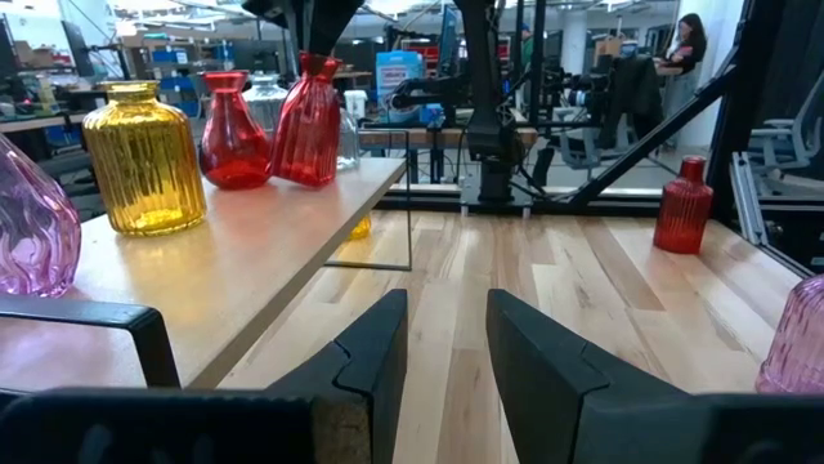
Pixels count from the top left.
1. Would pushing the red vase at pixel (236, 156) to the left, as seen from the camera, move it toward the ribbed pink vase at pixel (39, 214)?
yes
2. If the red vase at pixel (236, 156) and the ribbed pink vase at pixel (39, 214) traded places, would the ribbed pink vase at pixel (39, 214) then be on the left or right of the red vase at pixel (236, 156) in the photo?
right
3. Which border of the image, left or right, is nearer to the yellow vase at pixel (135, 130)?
left
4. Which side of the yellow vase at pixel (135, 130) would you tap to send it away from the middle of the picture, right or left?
right
